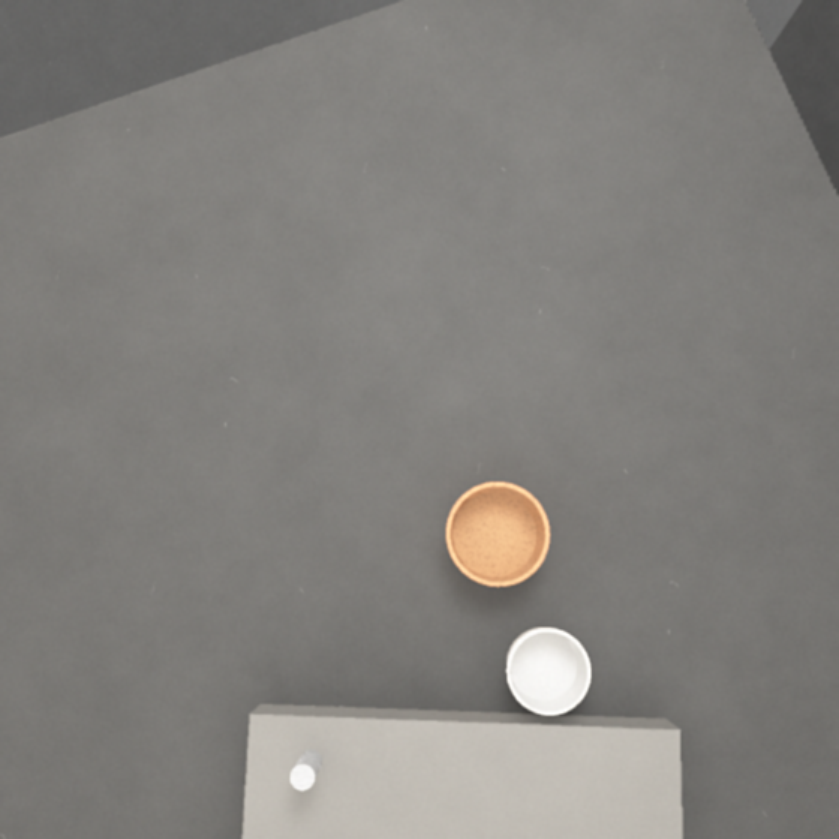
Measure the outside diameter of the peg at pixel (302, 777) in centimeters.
1.1 cm
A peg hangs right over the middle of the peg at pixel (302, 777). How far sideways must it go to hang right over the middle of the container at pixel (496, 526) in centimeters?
14.7 cm
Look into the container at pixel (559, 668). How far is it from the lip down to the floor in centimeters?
2.2 cm
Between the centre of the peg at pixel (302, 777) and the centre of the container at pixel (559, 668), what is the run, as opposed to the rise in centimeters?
12.8 cm
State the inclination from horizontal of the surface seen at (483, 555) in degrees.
0 deg
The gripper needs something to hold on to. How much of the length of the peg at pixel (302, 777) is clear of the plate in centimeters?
2.8 cm
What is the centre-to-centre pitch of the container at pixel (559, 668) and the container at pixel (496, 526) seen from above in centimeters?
7.4 cm
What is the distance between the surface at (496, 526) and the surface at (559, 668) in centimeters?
8.3 cm
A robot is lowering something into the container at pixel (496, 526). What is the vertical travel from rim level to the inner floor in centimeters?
2.3 cm
